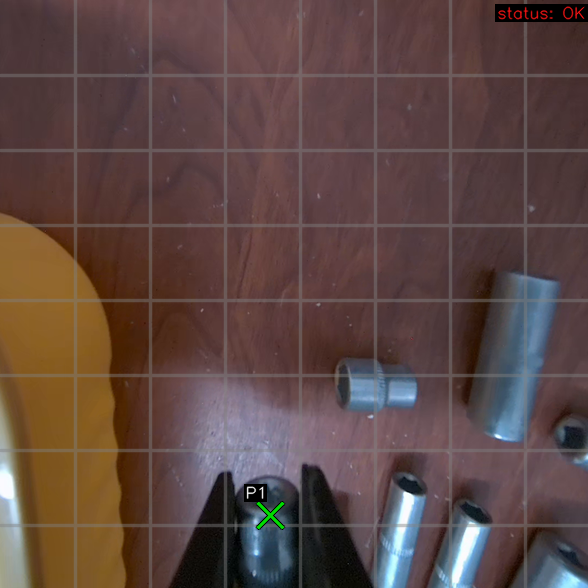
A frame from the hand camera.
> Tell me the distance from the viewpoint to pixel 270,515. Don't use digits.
eight centimetres
